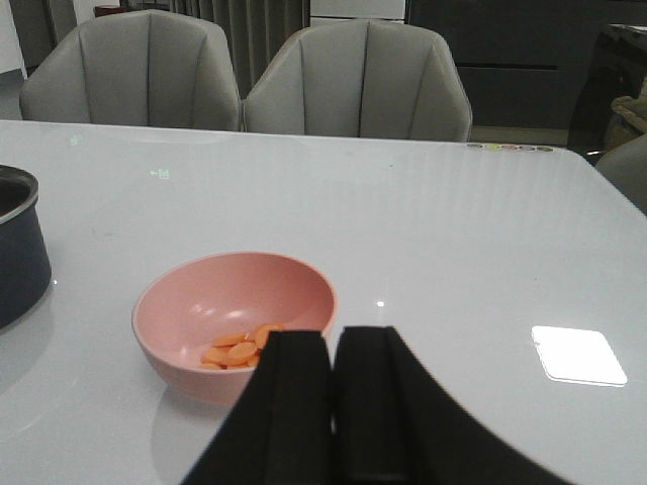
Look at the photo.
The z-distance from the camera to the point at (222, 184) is 65.5 centimetres.
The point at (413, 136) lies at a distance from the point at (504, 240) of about 53.6 centimetres.
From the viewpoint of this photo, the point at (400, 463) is 8.0 centimetres away.
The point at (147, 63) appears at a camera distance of 110.5 centimetres.
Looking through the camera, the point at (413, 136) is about 101.9 centimetres away.
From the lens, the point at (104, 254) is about 49.3 centimetres away.
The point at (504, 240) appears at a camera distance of 52.4 centimetres.
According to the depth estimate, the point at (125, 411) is 32.0 centimetres from the camera.
